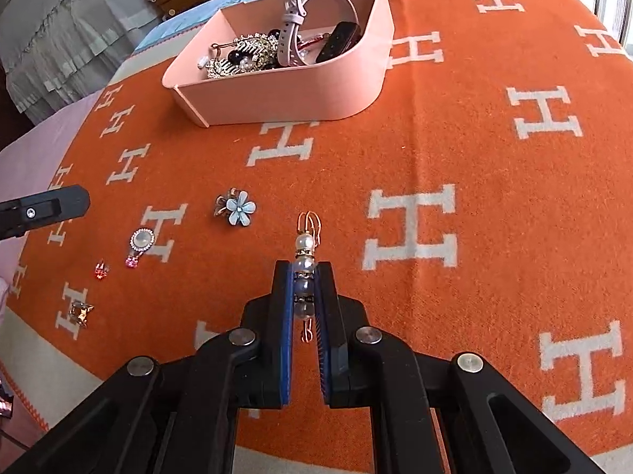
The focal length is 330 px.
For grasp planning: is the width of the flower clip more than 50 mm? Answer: no
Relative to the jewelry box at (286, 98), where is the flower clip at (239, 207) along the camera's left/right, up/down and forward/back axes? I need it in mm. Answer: left 27 mm, then down 71 mm, then back 18 mm
